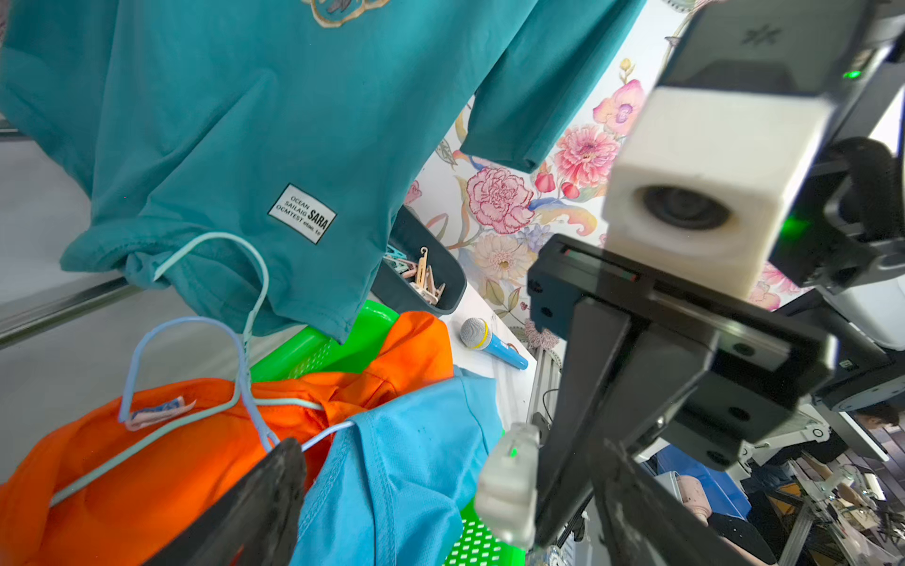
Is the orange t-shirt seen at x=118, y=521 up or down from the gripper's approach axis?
down
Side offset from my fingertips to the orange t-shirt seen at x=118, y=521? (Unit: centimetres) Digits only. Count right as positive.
-14.1
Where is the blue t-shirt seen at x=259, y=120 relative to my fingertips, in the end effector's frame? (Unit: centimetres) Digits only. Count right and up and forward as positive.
(-15.5, 7.7, 22.5)
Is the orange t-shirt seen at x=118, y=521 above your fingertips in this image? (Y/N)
N
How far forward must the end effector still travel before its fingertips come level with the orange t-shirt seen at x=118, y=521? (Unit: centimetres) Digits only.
1.4
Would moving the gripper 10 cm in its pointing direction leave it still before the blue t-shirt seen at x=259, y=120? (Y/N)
Y
